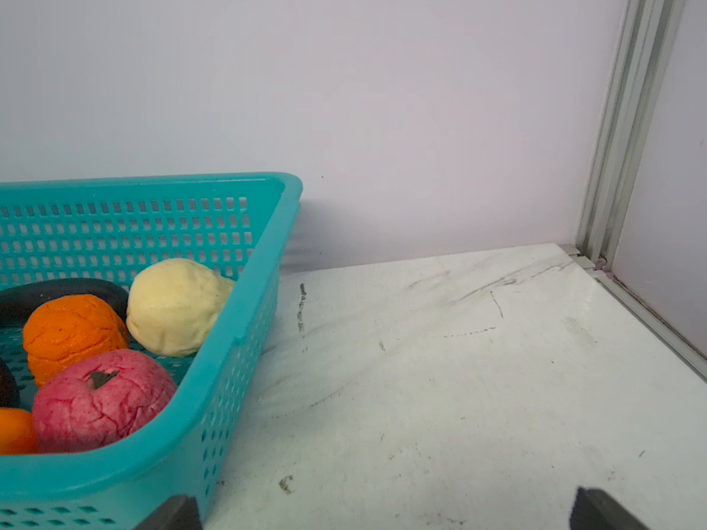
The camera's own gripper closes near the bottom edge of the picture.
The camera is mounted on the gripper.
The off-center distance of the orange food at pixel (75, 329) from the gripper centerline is 194mm left.
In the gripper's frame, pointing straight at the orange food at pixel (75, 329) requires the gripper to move down.
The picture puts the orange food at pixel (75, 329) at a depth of 256mm.
